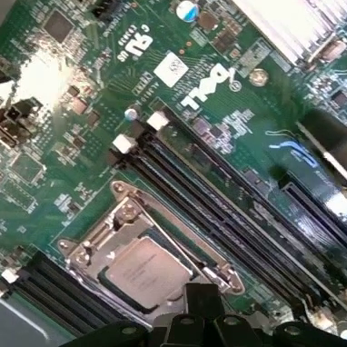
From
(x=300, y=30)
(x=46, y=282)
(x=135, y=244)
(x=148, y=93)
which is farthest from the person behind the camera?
(x=46, y=282)

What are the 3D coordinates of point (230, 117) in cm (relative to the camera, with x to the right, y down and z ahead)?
(2.8, -2.8, 17.9)

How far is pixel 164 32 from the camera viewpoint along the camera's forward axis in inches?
6.63

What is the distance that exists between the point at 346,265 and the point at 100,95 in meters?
0.167

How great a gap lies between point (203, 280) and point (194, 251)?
1.8 cm

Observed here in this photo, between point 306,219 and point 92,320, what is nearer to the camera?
point 306,219

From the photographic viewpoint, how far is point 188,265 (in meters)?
0.208

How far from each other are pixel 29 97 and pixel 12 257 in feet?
0.352

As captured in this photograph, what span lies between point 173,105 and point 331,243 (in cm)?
11.6

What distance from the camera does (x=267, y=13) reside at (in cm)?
15.2

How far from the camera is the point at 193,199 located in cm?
19.4

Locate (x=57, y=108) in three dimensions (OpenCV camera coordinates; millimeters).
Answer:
(-61, -34, 189)

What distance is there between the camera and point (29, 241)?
225 millimetres

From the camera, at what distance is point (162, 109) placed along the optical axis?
0.180 m

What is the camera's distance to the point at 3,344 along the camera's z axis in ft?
0.721

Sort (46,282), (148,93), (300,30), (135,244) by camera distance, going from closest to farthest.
(300,30), (148,93), (135,244), (46,282)

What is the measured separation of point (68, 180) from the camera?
204 millimetres

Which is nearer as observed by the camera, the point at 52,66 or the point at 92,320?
the point at 52,66

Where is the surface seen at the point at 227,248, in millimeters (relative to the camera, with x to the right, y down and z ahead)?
(31, 43, 203)

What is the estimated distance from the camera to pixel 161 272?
21.1 centimetres

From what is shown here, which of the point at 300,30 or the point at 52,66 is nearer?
the point at 300,30

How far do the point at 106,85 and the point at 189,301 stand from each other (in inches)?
4.42

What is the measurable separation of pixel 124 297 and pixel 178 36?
0.521 ft
